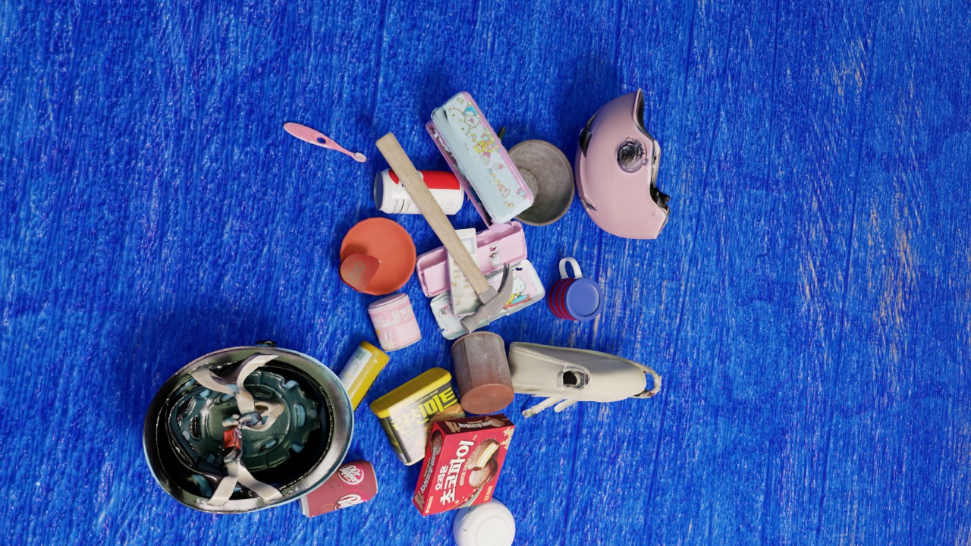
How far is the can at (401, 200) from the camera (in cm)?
111.6
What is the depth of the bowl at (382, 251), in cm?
110.6
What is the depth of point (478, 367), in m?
1.09
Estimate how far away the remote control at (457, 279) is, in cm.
112.1
